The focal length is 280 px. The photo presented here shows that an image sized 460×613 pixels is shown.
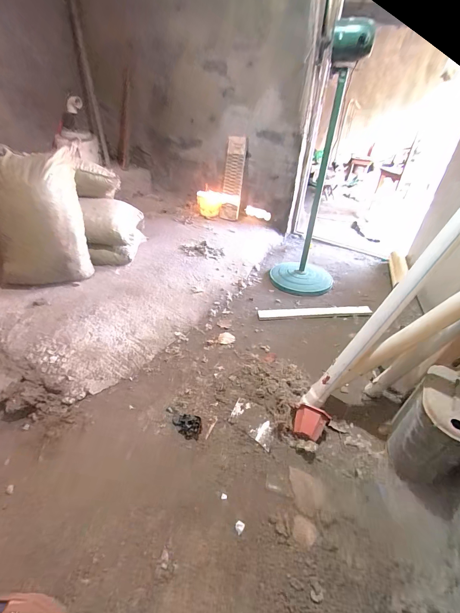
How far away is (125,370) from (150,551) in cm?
62.0

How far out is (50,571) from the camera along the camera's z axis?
0.670 meters

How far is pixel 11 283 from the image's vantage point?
140.3 cm

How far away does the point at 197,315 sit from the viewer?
1464 mm

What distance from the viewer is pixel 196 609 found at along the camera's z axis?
64.2 centimetres

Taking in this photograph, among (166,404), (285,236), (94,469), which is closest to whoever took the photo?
(94,469)

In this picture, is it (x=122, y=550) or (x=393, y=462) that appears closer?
(x=122, y=550)

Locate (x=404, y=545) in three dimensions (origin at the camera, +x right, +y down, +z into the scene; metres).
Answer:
(0.464, 0.637, 0.745)

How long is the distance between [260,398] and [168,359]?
44.3 centimetres

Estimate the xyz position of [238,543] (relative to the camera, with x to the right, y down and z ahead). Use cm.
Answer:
(2.3, 62.4, 73.7)

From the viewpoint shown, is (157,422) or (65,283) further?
(65,283)

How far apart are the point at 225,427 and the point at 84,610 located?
53.1 cm

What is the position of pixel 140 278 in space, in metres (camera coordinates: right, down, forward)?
(-0.501, -0.157, 1.561)

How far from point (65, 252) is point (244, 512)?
134.0 cm

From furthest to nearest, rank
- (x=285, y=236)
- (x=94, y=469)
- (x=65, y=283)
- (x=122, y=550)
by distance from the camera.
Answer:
(x=285, y=236)
(x=65, y=283)
(x=94, y=469)
(x=122, y=550)

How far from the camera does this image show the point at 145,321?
1.350 metres

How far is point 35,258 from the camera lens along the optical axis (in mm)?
1373

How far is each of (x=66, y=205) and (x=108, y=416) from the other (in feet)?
3.317

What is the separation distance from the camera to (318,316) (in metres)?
1.471

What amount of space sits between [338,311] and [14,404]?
1.472 meters

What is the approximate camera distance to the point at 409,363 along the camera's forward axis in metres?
0.985

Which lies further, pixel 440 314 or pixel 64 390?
pixel 64 390

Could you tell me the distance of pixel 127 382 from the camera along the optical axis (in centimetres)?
113.1
